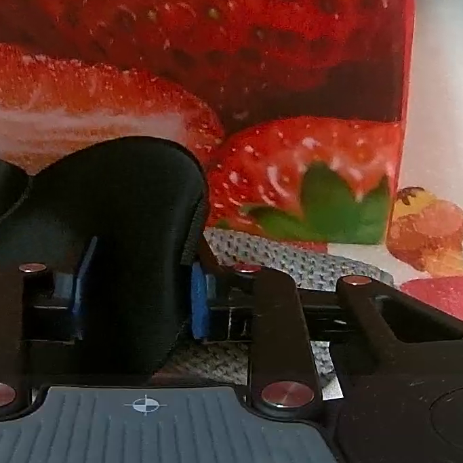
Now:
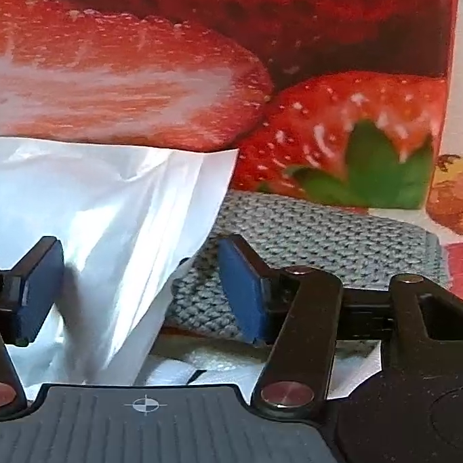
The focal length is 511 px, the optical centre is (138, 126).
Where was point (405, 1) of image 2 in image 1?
[354, 48]
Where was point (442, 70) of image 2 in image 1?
[396, 114]
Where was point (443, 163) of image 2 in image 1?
[405, 195]
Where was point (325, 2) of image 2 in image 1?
[271, 50]
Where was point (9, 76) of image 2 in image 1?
out of view
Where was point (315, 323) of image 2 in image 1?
on the gripper
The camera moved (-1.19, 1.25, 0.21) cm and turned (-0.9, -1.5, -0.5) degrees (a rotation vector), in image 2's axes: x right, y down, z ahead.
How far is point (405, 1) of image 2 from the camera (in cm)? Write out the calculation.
In image 1: (354, 48)
Lens distortion: too large to triangulate
Estimated depth ~ 12.6 cm
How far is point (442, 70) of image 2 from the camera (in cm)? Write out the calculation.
In image 1: (396, 114)
Lens distortion: too large to triangulate
Estimated depth ~ 13.7 cm
